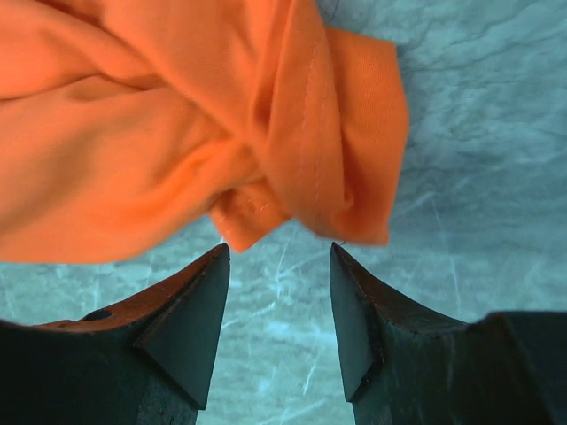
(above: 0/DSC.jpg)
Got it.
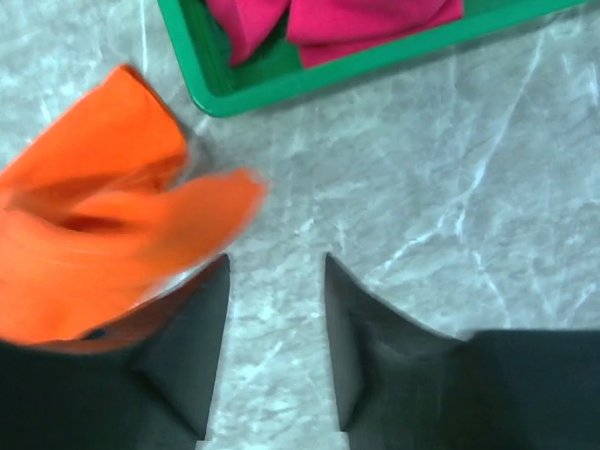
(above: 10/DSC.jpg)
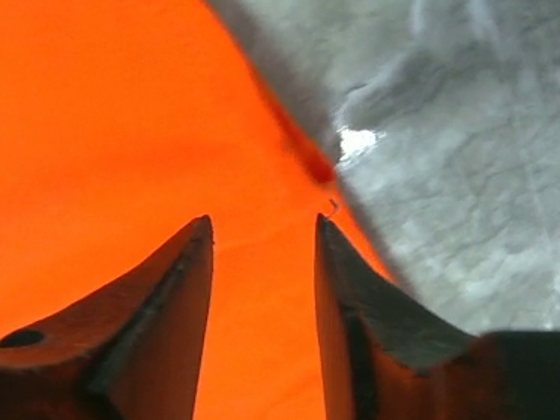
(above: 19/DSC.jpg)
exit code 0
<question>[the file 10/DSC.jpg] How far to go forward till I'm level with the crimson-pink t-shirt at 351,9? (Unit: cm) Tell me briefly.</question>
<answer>15.9 cm more.</answer>
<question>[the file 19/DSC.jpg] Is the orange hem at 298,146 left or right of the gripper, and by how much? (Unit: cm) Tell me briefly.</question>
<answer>Best guess: 1.0 cm to the right.</answer>
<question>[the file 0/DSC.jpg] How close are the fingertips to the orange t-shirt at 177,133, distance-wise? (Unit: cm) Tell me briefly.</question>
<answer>Around 6.7 cm, I'd say.</answer>
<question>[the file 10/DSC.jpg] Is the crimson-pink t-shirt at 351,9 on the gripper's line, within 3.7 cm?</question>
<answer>No.</answer>
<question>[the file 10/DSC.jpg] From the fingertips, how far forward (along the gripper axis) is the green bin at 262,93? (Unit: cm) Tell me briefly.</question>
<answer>Something like 11.7 cm.</answer>
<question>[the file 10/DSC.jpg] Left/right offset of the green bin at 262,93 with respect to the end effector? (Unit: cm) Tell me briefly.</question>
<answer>Close to 1.1 cm to the left.</answer>
